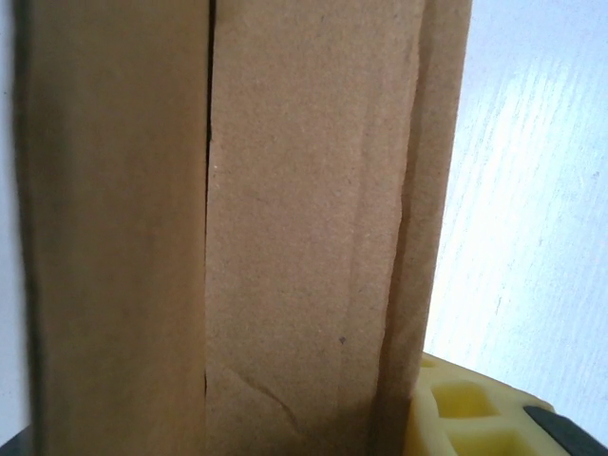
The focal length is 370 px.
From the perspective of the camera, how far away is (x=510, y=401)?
0.064 metres

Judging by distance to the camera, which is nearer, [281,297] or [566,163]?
[281,297]

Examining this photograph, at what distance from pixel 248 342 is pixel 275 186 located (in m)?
0.029

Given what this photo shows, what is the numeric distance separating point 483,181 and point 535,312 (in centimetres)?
6.7

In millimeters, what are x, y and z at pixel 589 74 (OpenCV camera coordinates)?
(126, -67, 162)

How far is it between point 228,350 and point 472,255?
13.6cm

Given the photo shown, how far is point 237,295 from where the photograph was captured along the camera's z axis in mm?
65

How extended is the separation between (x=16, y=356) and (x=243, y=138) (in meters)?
0.168

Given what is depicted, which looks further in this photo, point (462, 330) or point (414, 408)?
point (462, 330)

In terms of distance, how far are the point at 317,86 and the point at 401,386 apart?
0.174 ft

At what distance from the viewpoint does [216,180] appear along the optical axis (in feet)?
0.201

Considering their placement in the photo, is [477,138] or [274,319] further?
[477,138]

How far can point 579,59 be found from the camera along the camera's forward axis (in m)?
0.161

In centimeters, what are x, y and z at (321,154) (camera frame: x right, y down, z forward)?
(0.3, -1.2, 6.0)

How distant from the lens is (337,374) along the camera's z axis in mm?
68

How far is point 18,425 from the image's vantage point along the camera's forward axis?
0.164 m

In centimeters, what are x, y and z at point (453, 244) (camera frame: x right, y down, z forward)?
(6.9, 0.7, 16.7)

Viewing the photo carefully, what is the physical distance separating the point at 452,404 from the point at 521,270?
0.125m

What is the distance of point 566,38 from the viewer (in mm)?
159

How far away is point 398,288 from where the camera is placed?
0.064m

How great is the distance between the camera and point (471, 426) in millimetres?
58
